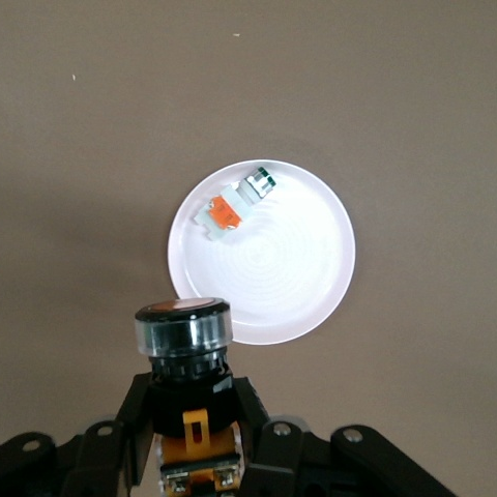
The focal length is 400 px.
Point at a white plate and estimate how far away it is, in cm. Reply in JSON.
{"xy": [282, 269], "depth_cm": 41.2}
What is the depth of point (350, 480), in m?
0.097
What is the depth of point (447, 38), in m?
0.385
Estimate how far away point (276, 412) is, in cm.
43.0
